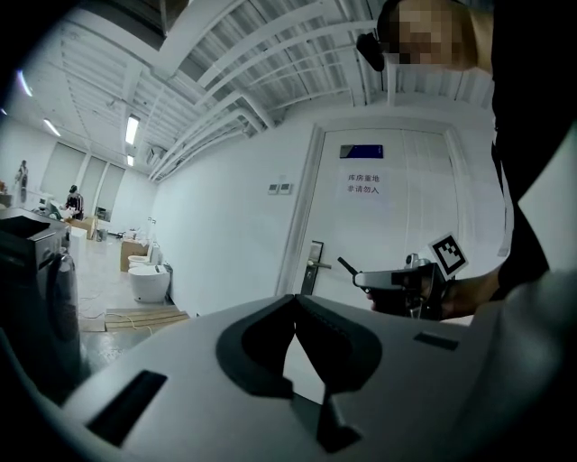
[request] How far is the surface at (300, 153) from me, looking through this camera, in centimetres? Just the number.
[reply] 100.7
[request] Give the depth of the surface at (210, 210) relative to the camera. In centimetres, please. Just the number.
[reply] 143.7
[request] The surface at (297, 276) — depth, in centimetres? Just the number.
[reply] 82.9
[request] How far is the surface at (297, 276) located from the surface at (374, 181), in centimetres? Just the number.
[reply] 75.3
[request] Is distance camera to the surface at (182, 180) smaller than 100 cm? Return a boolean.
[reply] False
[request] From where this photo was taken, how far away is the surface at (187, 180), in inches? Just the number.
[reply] 83.0
